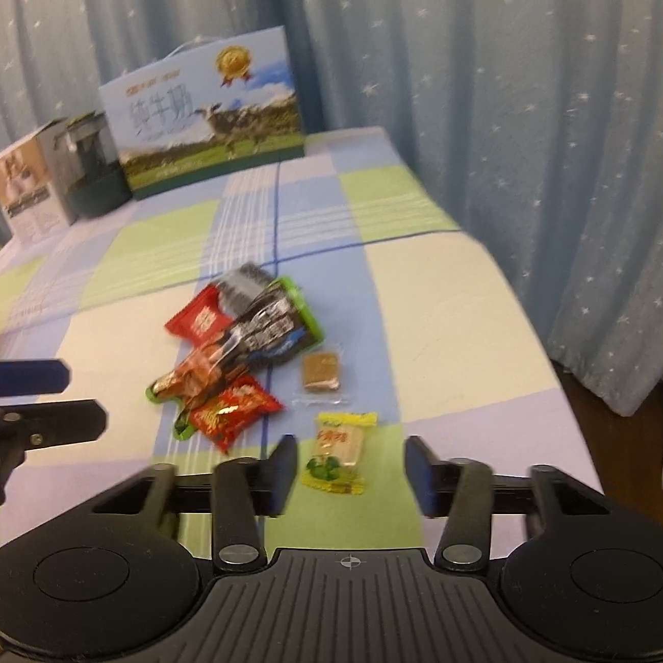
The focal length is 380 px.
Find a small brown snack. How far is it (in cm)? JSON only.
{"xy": [321, 366], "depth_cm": 22.6}
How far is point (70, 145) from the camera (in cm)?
40.0
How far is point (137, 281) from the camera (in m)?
0.332
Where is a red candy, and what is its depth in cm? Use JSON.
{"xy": [244, 401], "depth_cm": 20.6}
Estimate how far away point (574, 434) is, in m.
0.184
